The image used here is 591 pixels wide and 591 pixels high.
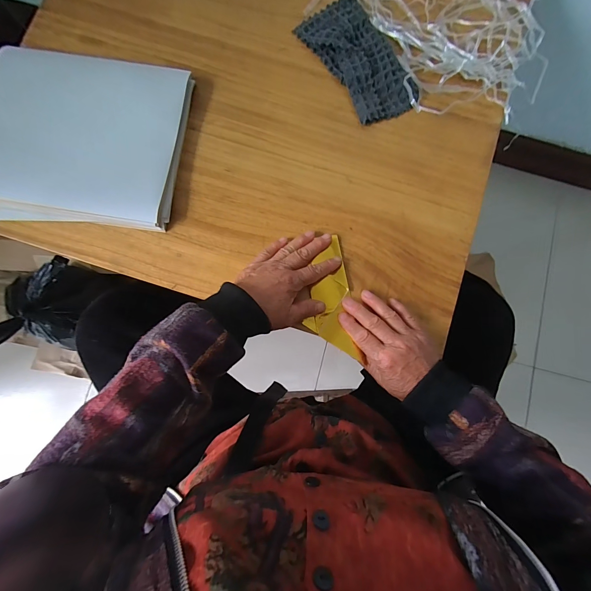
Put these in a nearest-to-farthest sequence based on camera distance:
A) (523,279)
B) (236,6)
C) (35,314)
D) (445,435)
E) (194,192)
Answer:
(445,435), (194,192), (236,6), (35,314), (523,279)

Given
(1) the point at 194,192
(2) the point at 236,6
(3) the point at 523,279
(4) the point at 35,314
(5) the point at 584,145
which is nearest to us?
(1) the point at 194,192

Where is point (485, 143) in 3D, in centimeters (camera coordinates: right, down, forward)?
(26.5, -21.2, 40.5)

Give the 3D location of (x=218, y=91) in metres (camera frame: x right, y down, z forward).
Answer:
(-0.106, -0.283, 0.420)

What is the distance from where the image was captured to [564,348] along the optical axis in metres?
1.148

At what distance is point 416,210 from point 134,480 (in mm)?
419

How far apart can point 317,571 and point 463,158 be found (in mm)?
482

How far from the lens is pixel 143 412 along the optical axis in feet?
0.800

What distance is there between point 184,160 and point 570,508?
21.74 inches

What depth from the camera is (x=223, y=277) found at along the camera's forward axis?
1.246ft

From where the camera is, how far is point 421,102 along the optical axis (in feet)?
1.360

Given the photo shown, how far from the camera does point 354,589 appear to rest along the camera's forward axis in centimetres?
16.5

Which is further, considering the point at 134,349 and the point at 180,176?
the point at 180,176

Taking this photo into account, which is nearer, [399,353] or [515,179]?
[399,353]

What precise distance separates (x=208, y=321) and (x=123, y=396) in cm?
9.0

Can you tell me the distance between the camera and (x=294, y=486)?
225mm

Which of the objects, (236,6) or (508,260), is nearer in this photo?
(236,6)

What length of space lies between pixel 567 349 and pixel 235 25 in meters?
1.505

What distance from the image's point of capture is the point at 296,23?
0.432 metres

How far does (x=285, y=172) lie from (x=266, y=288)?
17.5 centimetres

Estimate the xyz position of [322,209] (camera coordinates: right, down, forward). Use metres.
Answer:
(0.038, -0.114, 0.393)

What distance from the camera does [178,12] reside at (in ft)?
1.430

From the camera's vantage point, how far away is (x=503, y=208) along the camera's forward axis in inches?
40.91
